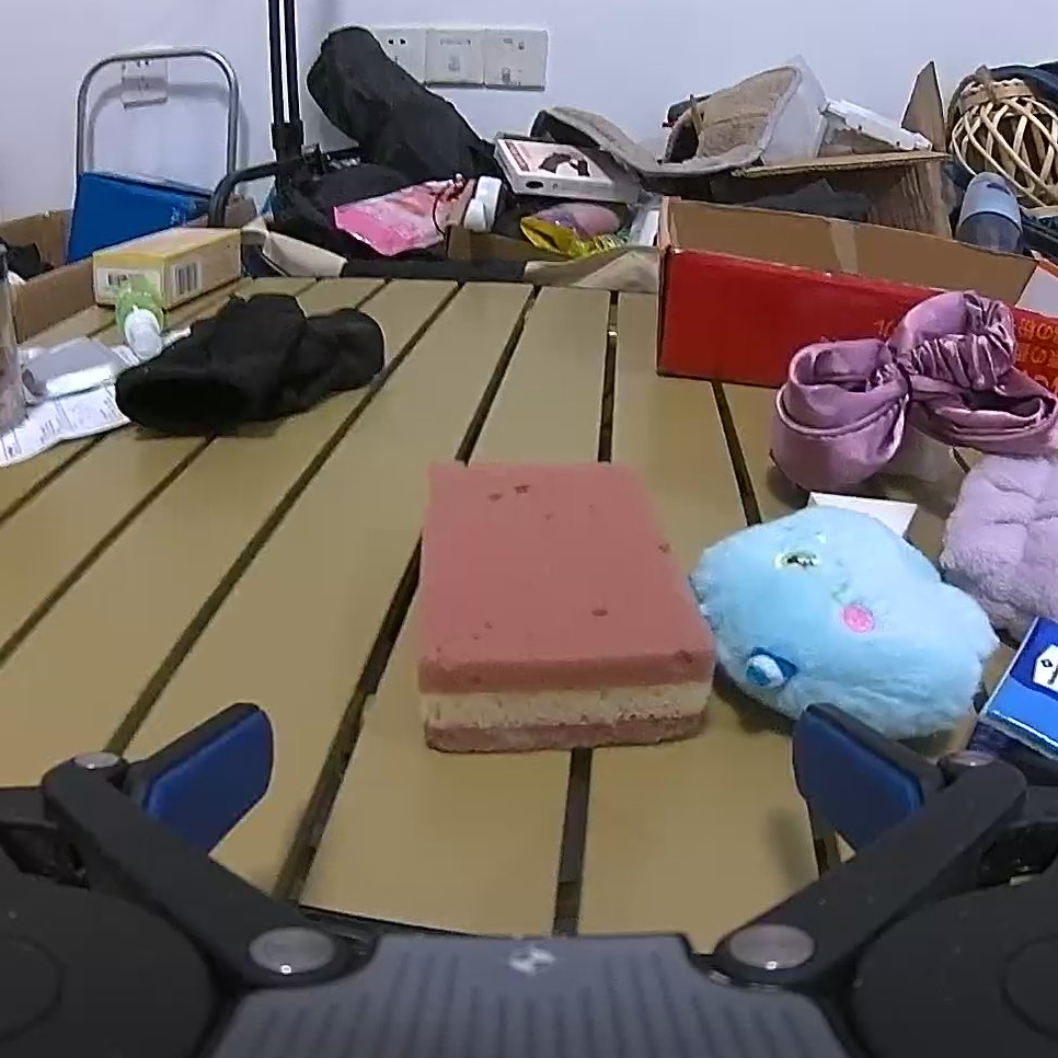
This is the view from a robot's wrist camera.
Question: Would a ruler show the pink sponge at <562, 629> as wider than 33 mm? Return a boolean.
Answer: true

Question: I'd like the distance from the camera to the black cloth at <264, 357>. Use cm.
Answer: 36

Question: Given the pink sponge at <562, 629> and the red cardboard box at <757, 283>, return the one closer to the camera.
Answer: pink sponge

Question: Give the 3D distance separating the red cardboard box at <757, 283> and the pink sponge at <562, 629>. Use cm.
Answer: 29

